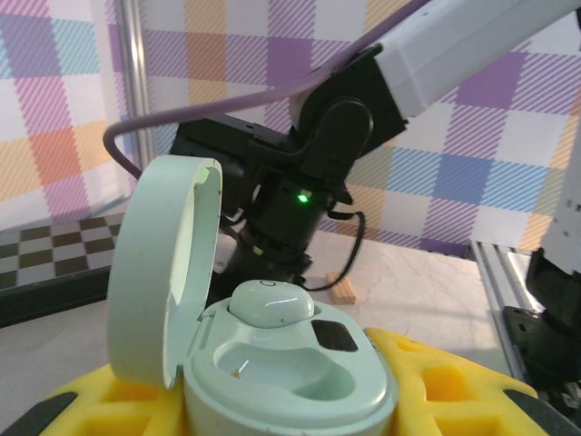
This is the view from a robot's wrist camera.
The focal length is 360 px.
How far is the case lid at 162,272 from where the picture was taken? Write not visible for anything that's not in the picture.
5.2 centimetres.

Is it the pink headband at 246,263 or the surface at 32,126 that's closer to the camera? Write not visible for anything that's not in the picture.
not visible

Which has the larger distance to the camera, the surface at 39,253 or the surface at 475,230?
The surface at 475,230.

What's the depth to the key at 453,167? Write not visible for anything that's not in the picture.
not visible

